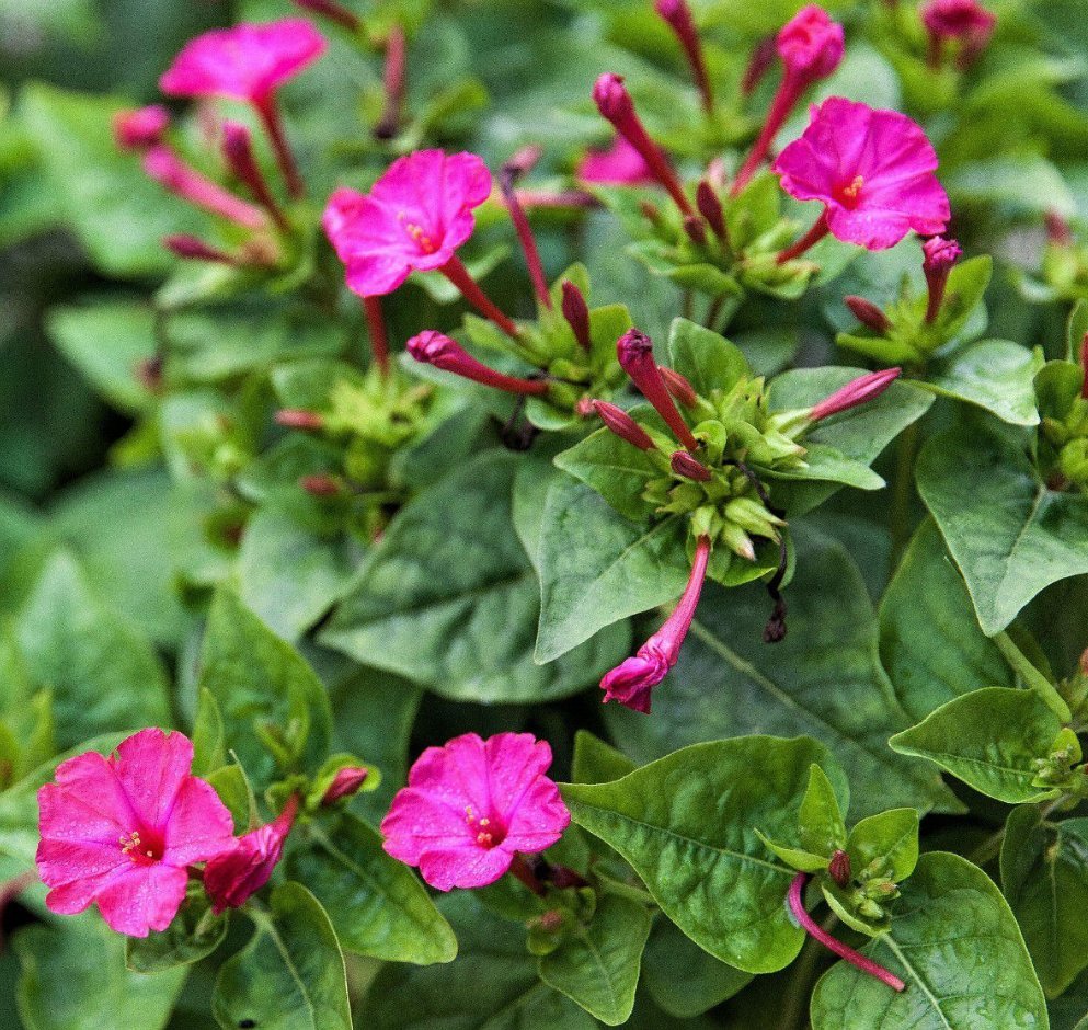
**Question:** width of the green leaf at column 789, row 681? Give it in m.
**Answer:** 0.05 meters

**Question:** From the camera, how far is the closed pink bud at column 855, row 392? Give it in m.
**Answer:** 0.28 meters

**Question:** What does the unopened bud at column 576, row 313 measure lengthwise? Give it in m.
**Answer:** 0.01 meters

